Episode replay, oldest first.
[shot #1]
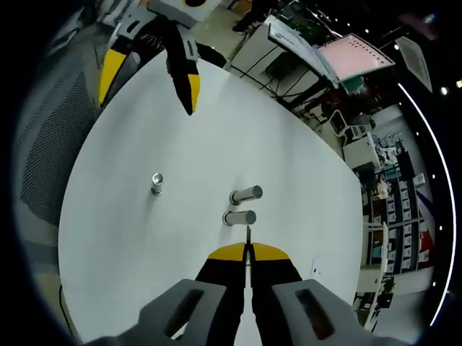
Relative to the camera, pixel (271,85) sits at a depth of 202.7 centimeters.
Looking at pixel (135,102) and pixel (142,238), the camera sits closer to pixel (142,238).
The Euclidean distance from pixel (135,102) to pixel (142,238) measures 23.5 centimeters.
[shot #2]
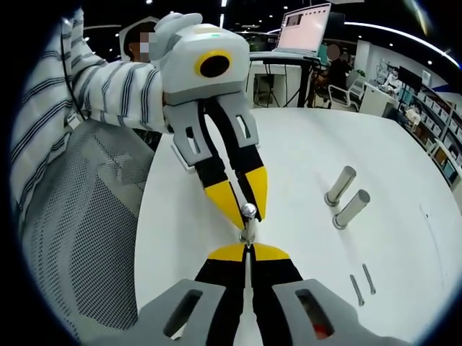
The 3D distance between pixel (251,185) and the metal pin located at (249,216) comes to 2.7 centimeters.
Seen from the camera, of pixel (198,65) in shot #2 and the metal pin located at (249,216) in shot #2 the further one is the metal pin located at (249,216) in shot #2.
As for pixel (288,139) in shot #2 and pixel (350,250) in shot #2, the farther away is pixel (288,139) in shot #2.
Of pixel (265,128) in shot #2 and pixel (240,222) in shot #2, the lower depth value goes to pixel (240,222) in shot #2.
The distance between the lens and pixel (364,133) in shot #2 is 35.2 centimeters.
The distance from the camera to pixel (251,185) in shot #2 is 13.2 centimeters.
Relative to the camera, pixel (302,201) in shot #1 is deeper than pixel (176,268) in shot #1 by 19.0 centimeters.
